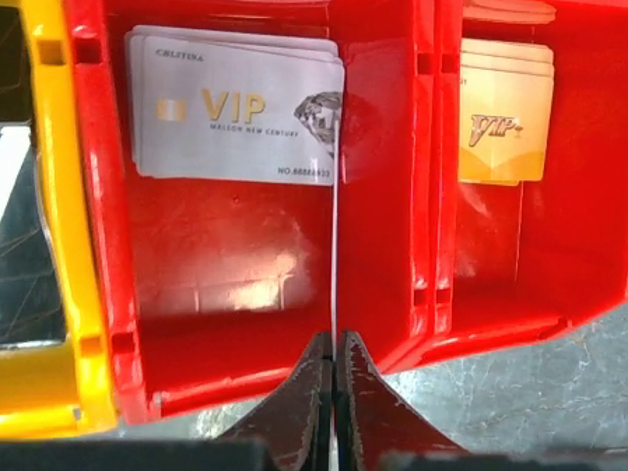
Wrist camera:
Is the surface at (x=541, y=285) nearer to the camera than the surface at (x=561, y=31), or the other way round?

surface at (x=561, y=31)

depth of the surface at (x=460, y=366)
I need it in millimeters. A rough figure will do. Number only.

330

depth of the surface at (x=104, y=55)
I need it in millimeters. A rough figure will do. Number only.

163

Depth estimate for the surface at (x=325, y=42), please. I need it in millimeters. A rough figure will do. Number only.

247

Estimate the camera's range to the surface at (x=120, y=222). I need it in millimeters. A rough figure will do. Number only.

173

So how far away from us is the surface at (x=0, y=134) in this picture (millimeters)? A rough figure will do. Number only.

199

